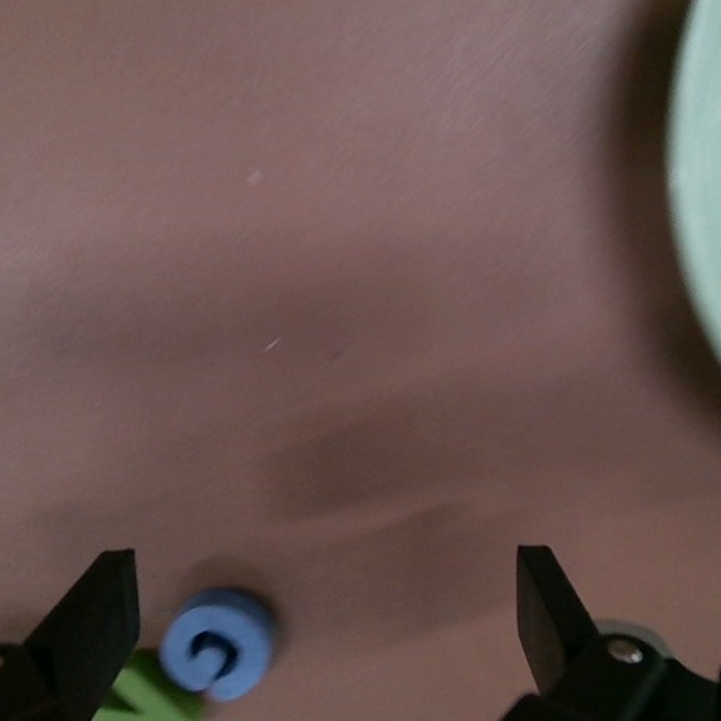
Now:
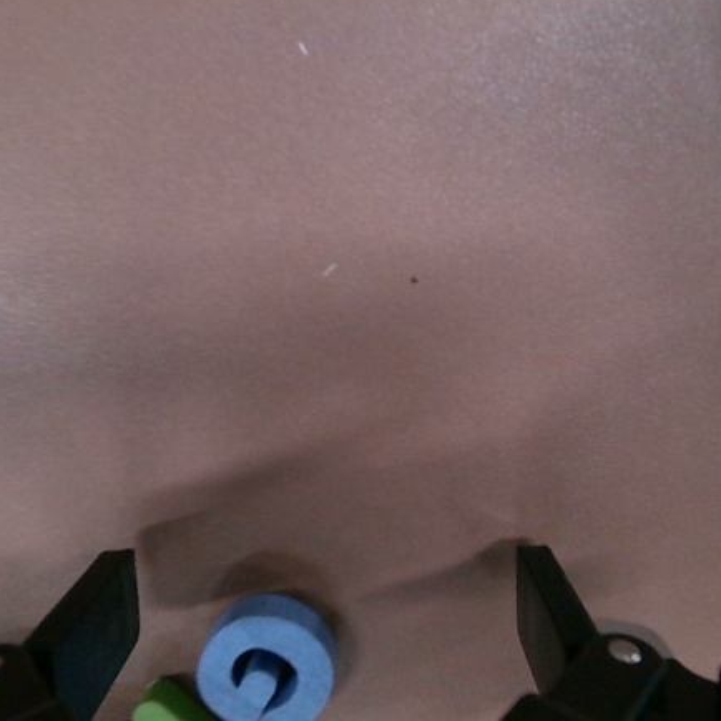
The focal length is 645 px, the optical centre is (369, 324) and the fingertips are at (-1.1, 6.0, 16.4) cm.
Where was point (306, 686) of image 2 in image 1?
[249, 660]
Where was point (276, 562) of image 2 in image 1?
[228, 563]
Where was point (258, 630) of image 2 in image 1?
[211, 616]
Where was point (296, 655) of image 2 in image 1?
[241, 636]
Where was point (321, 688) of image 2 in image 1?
[260, 662]
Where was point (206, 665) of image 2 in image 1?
[169, 641]
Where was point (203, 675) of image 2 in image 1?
[167, 649]
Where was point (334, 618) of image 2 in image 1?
[273, 608]
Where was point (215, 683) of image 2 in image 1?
[176, 656]
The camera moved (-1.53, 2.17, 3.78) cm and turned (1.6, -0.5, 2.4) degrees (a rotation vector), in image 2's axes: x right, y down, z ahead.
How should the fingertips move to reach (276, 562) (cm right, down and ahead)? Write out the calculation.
Match in image 1: (228, 563)
Lens distortion: small
With the camera's turn undone = (228, 563) rotated by (-1.6, 0.5, -2.4) degrees = (243, 589)
Parallax in x = 243 − 276 = -33 px
Pixels from centre = 243 − 369 = -126 px
Depth = (focal length × move right − pixels from centre × move ahead) / parallax = (645 × (-1.53) − (-126) × 3.78) / (-33) = (-986.85 − (-476.28)) / (-33) = -510.57 / (-33) = 15.5 cm
Right of the camera = (x − centre x) × depth / focal length = (276 − 369) × 15.5 / 645 = -2.2 cm
Down from the camera = (y − centre y) × depth / focal length = (562 − 324) × 15.5 / 645 = 5.7 cm
From the fingertips = (right, down, depth) − fingertips = (-2.2, 5.7, 15.5) − (-1.1, 6.0, 16.4) = (-1.1, -0.3, -0.9) cm
Would the fingertips close on that exact spot? yes
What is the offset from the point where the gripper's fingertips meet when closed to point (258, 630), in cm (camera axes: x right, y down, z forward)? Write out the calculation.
Match in image 1: (211, 616)
Lens distortion: small
With the camera's turn undone = (211, 616) rotated by (-1.6, 0.5, -2.4) degrees = (228, 644)
Parallax in x = 228 − 258 = -30 px
Pixels from centre = 228 − 369 = -141 px
Depth = (focal length × move right − pixels from centre × move ahead) / parallax = (645 × (-1.53) − (-141) × 3.78) / (-30) = (-986.85 − (-532.98)) / (-30) = -453.87 / (-30) = 15.1 cm
Right of the camera = (x − centre x) × depth / focal length = (258 − 369) × 15.1 / 645 = -2.6 cm
Down from the camera = (y − centre y) × depth / focal length = (630 − 324) × 15.1 / 645 = 7.2 cm
From the fingertips = (right, down, depth) − fingertips = (-2.6, 7.2, 15.1) − (-1.1, 6.0, 16.4) = (-1.5, 1.2, -1.3) cm
Would the fingertips close on that exact spot? maybe
